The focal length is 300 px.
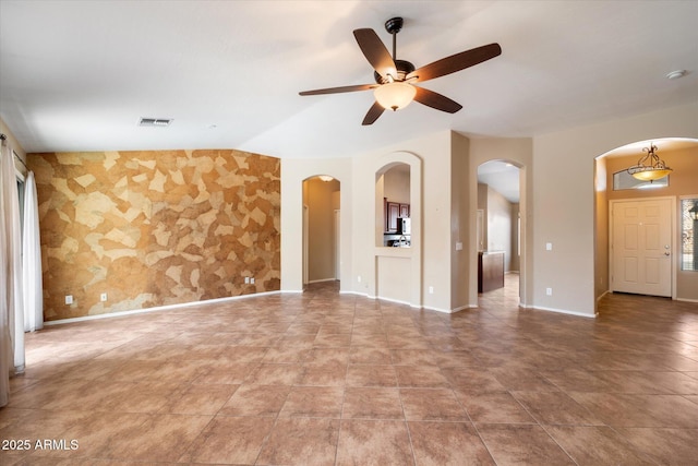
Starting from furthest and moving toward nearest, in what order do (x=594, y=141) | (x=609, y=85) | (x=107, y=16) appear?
(x=594, y=141)
(x=609, y=85)
(x=107, y=16)

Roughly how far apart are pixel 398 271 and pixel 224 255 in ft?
11.5

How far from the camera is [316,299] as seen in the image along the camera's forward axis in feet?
20.1

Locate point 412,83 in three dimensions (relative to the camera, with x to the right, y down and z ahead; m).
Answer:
(0.53, -1.23, 2.48)

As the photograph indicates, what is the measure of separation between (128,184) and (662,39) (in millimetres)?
7156

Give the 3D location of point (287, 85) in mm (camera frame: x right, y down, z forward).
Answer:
(-681, -1626, 3314)

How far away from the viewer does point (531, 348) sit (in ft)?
11.4

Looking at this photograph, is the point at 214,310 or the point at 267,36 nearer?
the point at 267,36

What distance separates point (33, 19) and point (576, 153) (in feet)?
21.4

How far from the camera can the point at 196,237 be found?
228 inches

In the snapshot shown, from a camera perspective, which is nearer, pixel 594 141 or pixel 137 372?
pixel 137 372

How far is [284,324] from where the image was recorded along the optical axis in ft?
14.7

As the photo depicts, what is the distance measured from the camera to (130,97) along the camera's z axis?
10.7ft

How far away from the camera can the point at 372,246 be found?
6246mm

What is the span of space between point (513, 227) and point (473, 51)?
10505 mm

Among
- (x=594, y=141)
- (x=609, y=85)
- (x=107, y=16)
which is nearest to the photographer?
(x=107, y=16)

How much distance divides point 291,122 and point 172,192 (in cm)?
278

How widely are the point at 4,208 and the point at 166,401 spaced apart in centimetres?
236

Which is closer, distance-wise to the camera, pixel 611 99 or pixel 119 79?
pixel 119 79

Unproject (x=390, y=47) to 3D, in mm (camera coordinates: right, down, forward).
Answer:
(375, -1657, 2682)

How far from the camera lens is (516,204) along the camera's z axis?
36.6ft

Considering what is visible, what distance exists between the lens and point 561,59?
2.88m

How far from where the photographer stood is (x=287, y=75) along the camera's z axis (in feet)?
10.1
